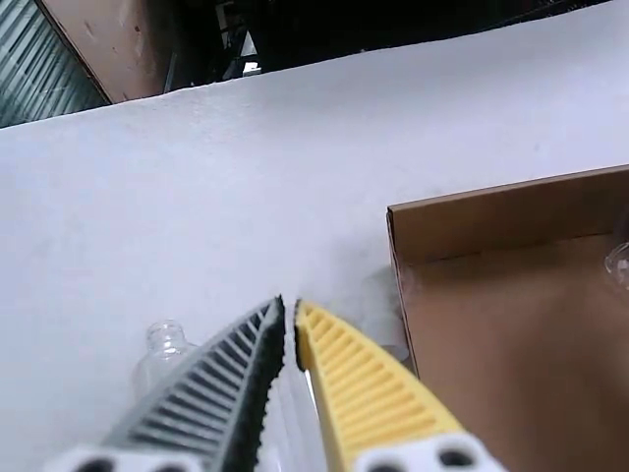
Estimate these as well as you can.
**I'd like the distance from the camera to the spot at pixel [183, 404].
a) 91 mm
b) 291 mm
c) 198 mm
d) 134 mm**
a

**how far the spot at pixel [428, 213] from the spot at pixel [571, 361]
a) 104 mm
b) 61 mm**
a

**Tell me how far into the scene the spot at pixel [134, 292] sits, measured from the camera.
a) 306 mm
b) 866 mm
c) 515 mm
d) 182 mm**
a

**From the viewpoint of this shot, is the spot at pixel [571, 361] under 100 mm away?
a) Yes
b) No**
b

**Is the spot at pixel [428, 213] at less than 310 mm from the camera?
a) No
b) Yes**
b

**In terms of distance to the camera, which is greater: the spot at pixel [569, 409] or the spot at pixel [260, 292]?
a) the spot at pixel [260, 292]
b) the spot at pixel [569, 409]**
a

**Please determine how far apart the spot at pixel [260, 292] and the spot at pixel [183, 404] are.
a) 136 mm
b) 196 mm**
b

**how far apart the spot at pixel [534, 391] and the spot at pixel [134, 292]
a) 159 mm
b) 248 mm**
b

